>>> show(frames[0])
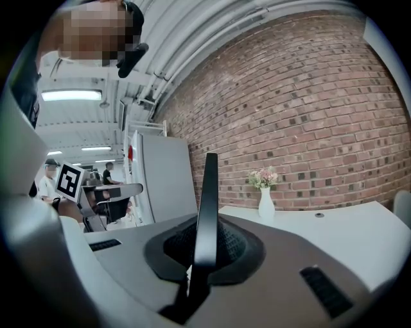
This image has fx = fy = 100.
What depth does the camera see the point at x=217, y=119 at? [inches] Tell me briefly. 36.4 inches.
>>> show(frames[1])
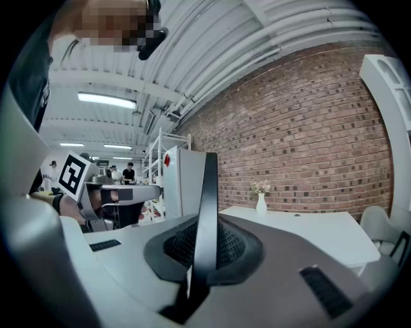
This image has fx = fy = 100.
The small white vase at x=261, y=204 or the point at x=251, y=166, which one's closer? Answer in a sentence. That's the small white vase at x=261, y=204.
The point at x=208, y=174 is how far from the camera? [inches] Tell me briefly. Maybe 4.5 inches.
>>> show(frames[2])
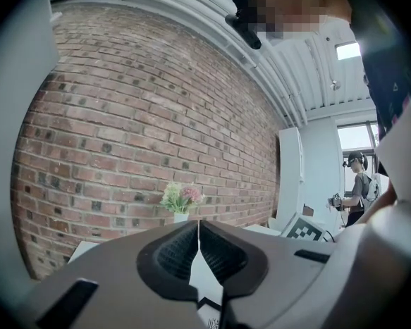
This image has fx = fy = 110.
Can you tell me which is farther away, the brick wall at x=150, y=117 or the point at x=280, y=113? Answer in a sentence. My answer is the point at x=280, y=113.
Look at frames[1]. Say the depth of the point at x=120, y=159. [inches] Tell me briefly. 160.3 inches from the camera.
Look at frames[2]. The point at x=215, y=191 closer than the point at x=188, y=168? no
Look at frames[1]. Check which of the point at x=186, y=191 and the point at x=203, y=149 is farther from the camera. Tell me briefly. Probably the point at x=203, y=149.
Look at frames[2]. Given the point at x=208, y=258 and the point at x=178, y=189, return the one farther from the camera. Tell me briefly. the point at x=178, y=189
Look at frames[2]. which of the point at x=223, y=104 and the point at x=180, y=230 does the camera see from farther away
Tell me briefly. Farther: the point at x=223, y=104
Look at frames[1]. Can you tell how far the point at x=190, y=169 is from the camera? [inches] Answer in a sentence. It's 50.3 inches away.
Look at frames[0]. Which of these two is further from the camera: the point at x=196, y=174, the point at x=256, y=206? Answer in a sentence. That would be the point at x=196, y=174.
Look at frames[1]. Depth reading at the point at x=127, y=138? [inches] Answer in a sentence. That's 139.6 inches.
